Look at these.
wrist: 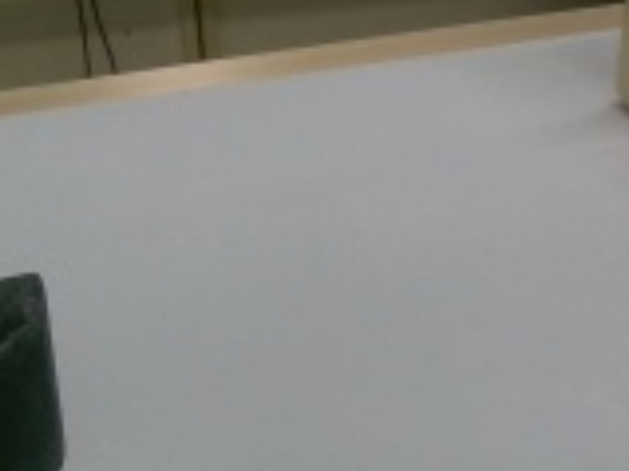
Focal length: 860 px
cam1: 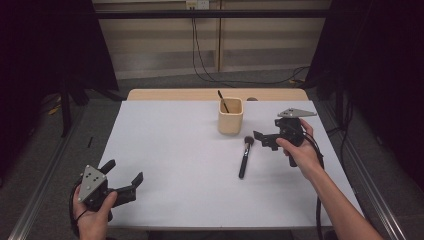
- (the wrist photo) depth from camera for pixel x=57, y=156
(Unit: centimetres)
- 41.1 cm.
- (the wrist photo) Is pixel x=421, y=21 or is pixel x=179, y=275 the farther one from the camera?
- Pixel x=421, y=21.
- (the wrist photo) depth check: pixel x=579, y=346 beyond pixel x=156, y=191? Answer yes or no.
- No.
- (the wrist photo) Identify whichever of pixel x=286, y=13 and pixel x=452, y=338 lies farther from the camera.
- Pixel x=286, y=13.
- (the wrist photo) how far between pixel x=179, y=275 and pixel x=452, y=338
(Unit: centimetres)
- 10.5 cm.
